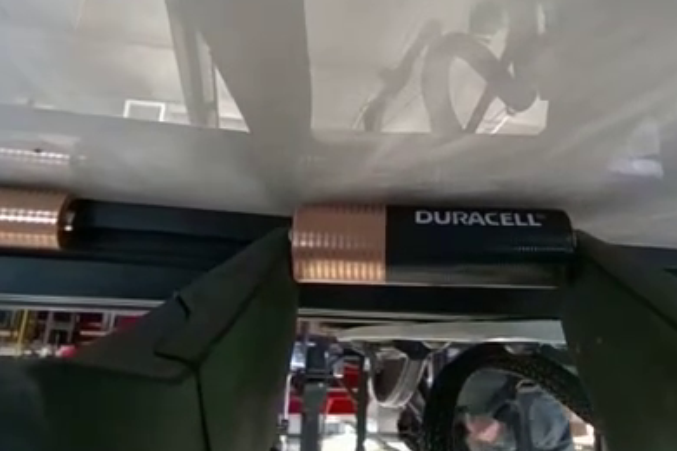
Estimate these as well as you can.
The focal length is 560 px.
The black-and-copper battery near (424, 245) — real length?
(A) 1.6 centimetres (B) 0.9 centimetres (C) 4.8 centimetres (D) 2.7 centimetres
C
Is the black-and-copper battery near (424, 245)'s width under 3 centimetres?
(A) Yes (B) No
A
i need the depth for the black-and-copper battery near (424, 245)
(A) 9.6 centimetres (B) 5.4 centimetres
A
